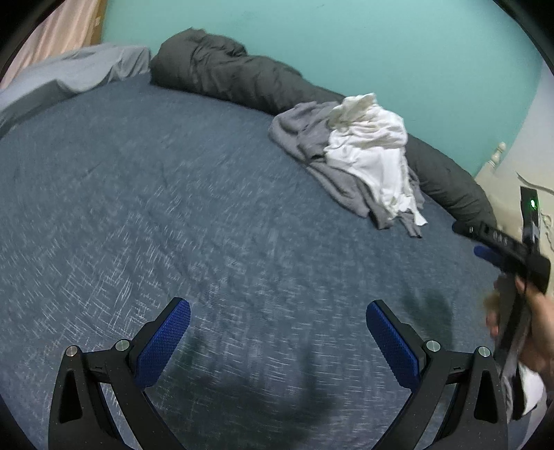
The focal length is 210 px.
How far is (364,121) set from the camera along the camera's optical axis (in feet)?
1.36

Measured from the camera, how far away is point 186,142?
0.36 metres

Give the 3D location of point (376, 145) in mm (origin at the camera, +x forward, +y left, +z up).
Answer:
(421, -226, 207)

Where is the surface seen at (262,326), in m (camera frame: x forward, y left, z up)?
(0.195, 0.015, -0.089)

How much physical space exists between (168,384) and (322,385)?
0.14 meters

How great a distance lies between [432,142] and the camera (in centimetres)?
85.8

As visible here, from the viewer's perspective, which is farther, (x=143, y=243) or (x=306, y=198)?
(x=306, y=198)

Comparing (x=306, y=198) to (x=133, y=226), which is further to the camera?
(x=306, y=198)

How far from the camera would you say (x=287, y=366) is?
17.6 centimetres

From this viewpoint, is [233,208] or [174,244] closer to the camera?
[174,244]

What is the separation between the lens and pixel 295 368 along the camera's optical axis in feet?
0.58

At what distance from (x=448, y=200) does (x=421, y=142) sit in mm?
289

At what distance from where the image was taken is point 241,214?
0.933 ft

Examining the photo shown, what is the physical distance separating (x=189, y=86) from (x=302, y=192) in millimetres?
561

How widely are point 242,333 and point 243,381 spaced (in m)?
0.05

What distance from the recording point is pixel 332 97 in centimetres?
61.7

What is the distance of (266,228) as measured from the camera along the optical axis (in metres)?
0.28

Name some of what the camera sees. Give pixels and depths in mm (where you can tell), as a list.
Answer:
- grey garment [305,138]: 436 mm
- blue bedspread [139,208]: 224 mm
- white garment [374,152]: 414 mm
- light grey pillow [80,66]
- dark grey rolled duvet [225,69]: 510 mm
